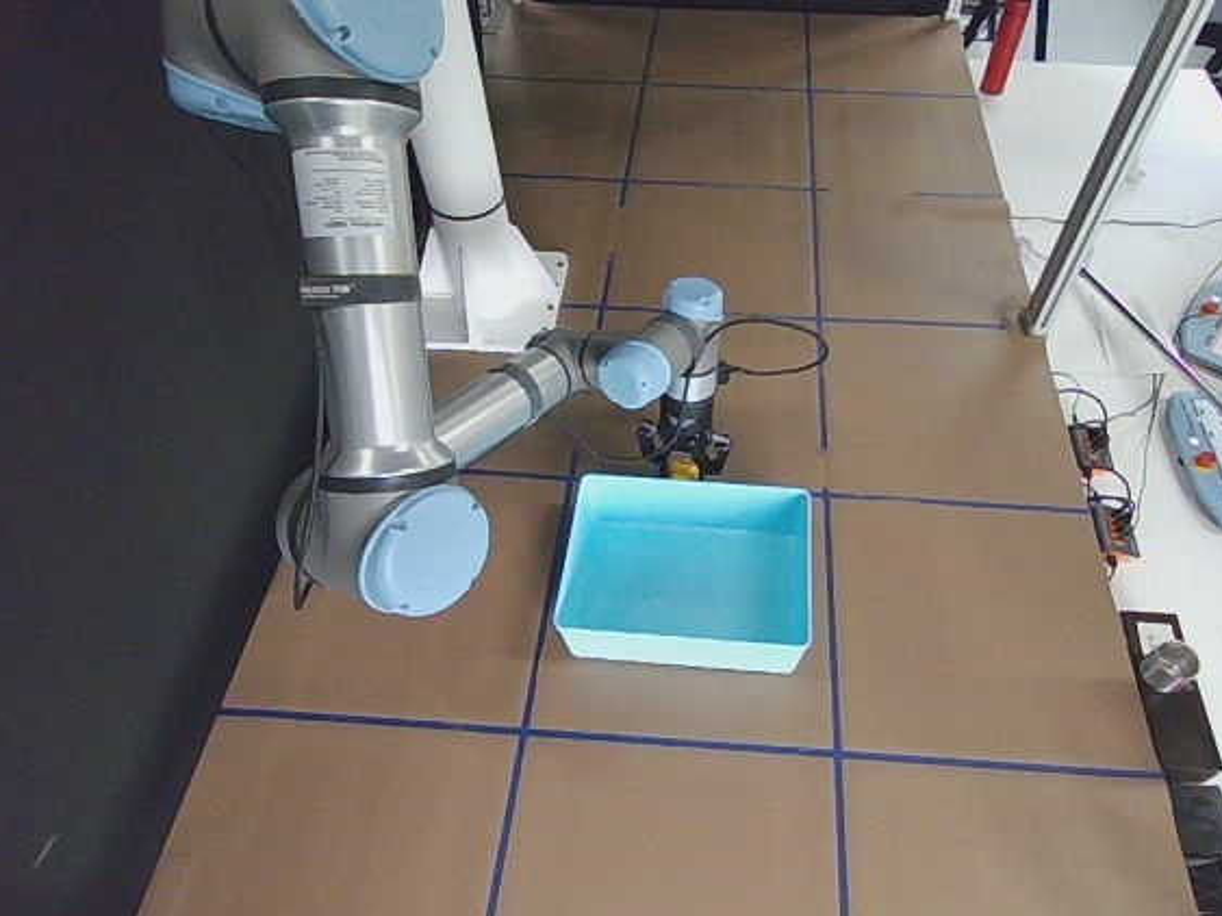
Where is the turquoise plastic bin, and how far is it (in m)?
(697, 574), 1.149 m
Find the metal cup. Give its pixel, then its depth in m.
(1170, 665), 1.093 m
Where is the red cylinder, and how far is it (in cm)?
(1008, 37), 201.2 cm
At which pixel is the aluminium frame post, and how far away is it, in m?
(1175, 35), 1.018 m
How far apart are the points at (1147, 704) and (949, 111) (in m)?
1.441
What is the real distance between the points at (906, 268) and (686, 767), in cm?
105.9
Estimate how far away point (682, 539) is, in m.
1.185
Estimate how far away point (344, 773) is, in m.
0.995
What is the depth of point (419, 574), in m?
0.665
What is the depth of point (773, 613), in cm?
111.6
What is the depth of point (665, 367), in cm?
94.2
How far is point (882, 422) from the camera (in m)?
1.330
